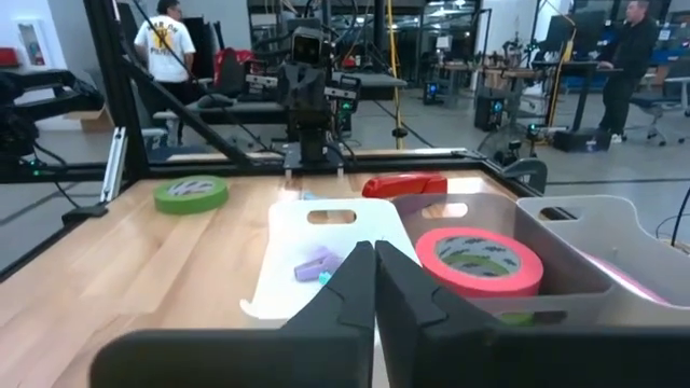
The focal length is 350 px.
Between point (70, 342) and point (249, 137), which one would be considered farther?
point (249, 137)

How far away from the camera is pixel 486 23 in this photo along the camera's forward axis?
15.052 ft

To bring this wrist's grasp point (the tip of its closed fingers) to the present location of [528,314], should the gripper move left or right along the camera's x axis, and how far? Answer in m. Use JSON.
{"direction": "right", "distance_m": 0.123}

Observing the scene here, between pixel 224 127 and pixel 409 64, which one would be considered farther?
pixel 409 64

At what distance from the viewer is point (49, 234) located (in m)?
0.546

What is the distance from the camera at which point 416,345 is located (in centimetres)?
6.5

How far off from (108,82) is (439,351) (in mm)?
768

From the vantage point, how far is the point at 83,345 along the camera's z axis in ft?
1.013

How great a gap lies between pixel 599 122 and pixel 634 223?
15.160ft

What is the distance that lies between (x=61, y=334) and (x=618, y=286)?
470 mm

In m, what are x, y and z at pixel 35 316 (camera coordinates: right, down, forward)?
(-0.304, 0.118, 0.342)

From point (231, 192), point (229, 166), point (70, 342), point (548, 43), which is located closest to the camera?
point (70, 342)

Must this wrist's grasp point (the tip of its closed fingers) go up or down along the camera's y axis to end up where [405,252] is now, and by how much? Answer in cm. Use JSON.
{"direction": "down", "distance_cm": 3.1}

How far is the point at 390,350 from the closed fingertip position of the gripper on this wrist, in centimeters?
3.2

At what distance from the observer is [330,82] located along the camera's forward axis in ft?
1.826

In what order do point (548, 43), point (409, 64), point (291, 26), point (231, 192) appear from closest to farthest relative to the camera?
point (291, 26)
point (231, 192)
point (548, 43)
point (409, 64)

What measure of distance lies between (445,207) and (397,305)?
1.236 ft

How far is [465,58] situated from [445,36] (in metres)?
0.414

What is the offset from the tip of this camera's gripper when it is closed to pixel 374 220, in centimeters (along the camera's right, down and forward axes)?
(2.6, 0.9, 29.4)

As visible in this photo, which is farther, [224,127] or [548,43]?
[548,43]

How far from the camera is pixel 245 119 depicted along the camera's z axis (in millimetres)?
1185

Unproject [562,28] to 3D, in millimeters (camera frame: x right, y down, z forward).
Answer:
(2281, -1751, 3600)

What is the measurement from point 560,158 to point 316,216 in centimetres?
393.6

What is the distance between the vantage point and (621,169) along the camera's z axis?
3285mm

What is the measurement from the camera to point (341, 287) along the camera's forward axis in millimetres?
73

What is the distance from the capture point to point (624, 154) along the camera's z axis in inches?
147.25

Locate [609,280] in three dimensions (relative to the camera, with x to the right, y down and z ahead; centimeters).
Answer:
(20.3, 6.4, 26.3)
